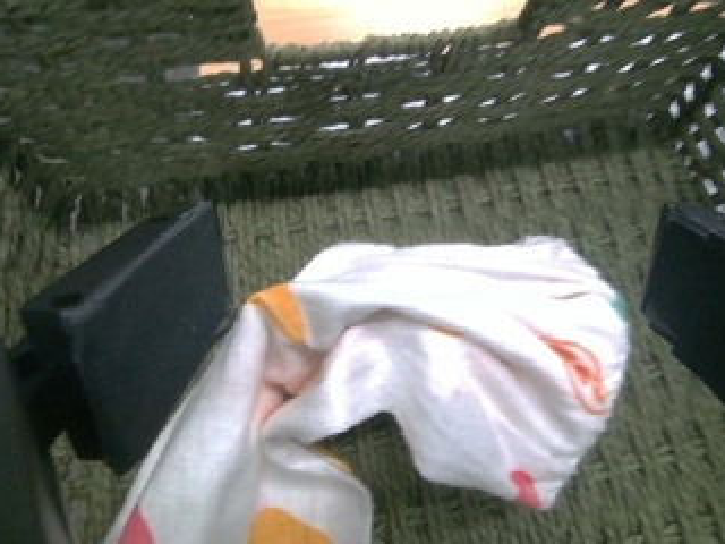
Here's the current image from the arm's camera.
Q: In this picture, how far from the camera is the ungrasped patterned cloth seen at column 454, row 363?
A: 6.4 cm
B: 12.8 cm
A: B
Q: For this image, determine the depth of the point at column 581, row 483.
A: 16.2 cm
B: 30.5 cm
C: 4.5 cm
D: 8.6 cm
A: A
Q: What distance separates the point at column 286, row 395 from the camera?
A: 13.8 cm
B: 64.0 cm
C: 29.8 cm
D: 6.4 cm
A: A
Q: Any idea how far the point at column 146, row 23 is from the ungrasped patterned cloth seen at column 454, row 363?
A: 2.3 cm
B: 4.0 cm
C: 6.9 cm
D: 11.8 cm
A: D
Q: Work out how far the point at column 630, row 189 is from the camera's viewpoint.
A: 19.8 cm
B: 40.1 cm
C: 14.0 cm
D: 28.2 cm
A: A
